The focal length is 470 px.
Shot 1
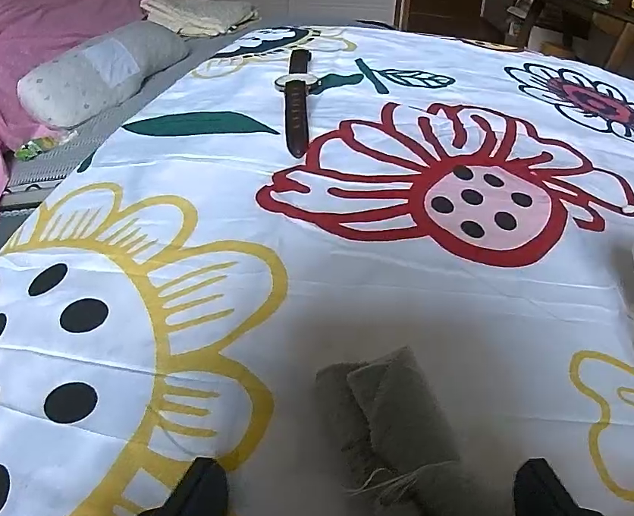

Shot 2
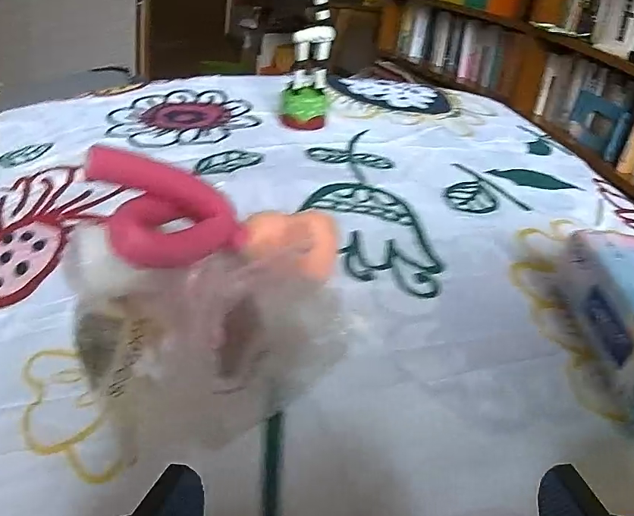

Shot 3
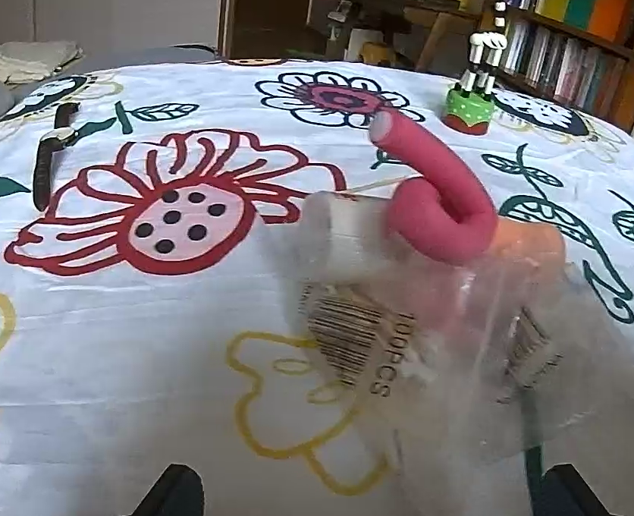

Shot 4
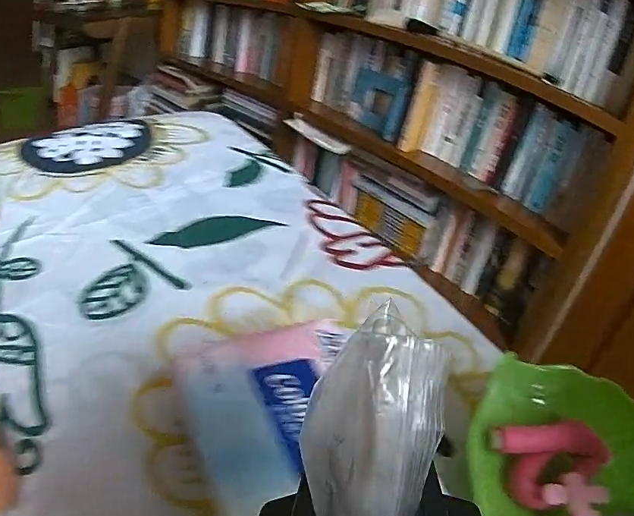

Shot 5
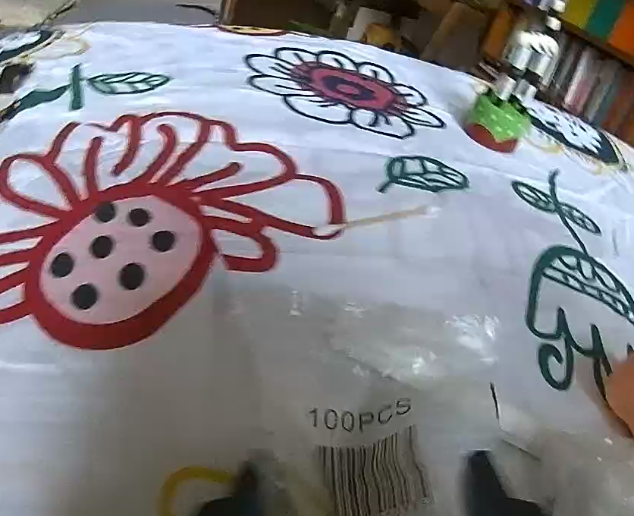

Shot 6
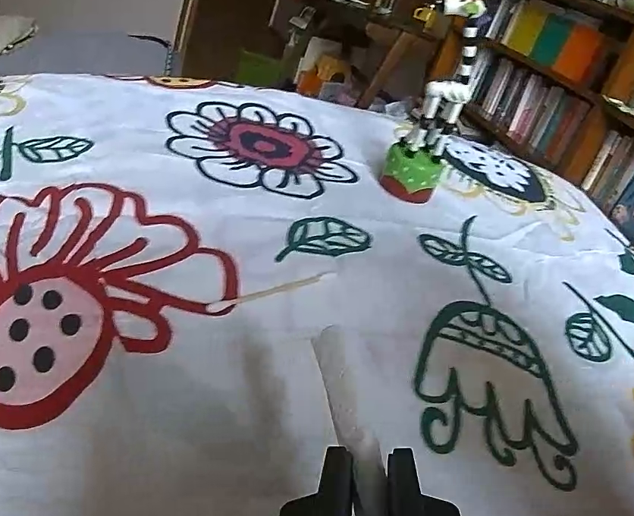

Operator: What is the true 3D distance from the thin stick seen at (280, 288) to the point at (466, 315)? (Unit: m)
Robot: 0.108 m
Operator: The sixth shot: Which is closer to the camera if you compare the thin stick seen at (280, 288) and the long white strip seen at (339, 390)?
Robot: the long white strip
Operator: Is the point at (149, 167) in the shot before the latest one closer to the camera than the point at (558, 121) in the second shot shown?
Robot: yes
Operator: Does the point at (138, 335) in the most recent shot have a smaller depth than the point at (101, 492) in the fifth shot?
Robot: no
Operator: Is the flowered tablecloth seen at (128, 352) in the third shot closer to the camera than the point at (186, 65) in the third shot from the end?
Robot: yes
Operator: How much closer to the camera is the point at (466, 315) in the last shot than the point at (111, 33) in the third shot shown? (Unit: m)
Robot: 2.711 m
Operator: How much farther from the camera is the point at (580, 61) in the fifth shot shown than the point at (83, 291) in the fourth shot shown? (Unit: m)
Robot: 0.930 m
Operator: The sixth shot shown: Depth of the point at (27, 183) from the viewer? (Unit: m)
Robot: 0.252 m
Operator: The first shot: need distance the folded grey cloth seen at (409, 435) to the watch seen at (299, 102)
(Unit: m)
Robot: 0.214 m
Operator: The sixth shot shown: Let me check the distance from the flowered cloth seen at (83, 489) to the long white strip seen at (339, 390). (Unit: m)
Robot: 0.095 m
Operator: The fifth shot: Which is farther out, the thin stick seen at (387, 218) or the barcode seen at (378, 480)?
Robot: the thin stick
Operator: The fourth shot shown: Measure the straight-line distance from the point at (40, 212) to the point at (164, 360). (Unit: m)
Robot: 0.210 m
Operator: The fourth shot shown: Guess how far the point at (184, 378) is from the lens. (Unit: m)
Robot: 0.198 m
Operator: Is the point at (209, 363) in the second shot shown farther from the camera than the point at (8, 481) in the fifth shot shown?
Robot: yes
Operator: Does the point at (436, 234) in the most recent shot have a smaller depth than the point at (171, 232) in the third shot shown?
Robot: no
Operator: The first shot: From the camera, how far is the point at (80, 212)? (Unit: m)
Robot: 0.218 m
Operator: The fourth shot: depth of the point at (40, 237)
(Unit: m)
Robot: 0.331 m
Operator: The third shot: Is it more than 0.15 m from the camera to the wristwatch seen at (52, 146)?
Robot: yes
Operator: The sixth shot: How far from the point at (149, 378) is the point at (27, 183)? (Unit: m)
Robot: 0.170 m
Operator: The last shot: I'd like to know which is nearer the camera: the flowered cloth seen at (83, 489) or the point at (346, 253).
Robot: the flowered cloth seen at (83, 489)
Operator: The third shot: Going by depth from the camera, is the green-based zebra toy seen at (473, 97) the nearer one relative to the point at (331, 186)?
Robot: no
